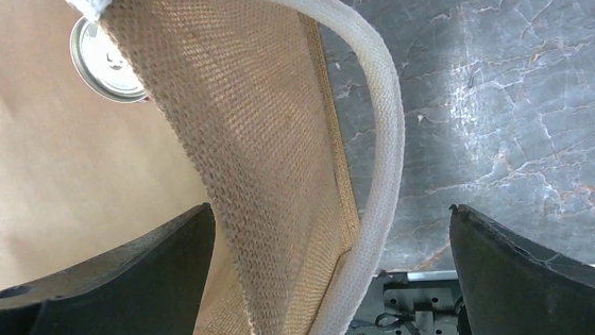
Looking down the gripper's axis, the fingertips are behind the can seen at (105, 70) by 12.1 cm.
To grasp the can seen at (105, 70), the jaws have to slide left.
